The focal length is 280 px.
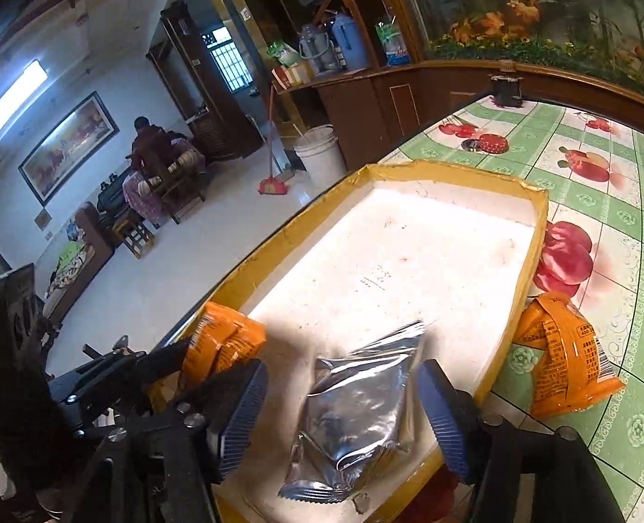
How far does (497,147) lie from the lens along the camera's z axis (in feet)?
0.912

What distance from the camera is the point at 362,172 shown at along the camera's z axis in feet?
0.932

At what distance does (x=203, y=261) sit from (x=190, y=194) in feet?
4.719

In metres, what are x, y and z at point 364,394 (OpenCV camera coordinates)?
(0.021, 0.066, 0.128)

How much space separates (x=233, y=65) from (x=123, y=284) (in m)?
3.647

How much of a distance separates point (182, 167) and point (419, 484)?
3.272 meters

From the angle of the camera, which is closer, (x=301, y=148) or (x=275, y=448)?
(x=275, y=448)

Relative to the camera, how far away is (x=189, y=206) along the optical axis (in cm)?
298.9

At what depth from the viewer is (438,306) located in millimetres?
177

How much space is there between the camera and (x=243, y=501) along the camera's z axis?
12.2cm

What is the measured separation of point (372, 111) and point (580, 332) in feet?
4.793

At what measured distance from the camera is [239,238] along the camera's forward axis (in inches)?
77.35

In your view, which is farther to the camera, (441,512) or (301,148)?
(301,148)

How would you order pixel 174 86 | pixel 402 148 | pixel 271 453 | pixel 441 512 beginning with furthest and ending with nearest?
pixel 174 86 → pixel 402 148 → pixel 271 453 → pixel 441 512

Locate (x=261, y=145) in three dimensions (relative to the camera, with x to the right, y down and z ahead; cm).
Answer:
(-81.6, -156.8, 352.6)

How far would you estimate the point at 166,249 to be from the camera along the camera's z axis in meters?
2.473

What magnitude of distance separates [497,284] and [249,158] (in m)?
3.549

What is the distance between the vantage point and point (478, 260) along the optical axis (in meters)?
0.188

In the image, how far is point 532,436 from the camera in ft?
0.176

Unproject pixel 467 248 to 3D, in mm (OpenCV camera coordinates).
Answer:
(112, -12, 200)

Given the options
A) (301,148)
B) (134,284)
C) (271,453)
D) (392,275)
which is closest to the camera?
(271,453)

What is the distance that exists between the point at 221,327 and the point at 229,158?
4.000 meters

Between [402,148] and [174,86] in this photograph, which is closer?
[402,148]
